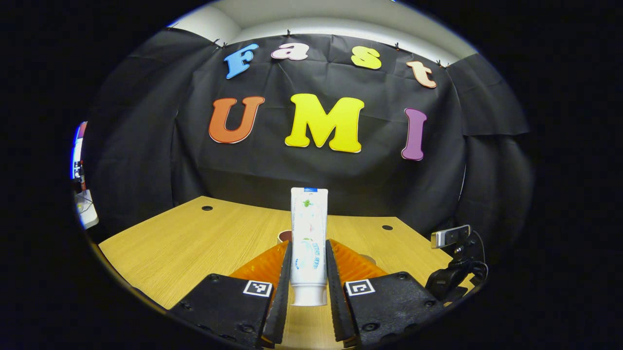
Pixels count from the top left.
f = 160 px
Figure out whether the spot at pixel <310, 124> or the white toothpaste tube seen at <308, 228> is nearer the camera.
white toothpaste tube seen at <308, 228>

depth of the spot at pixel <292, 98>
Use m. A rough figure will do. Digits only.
0.64

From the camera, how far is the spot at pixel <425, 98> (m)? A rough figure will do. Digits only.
0.59

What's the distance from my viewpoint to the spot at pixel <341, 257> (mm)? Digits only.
105

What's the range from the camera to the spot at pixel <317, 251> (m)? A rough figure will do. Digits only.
0.11

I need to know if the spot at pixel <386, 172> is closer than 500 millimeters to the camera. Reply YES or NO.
NO

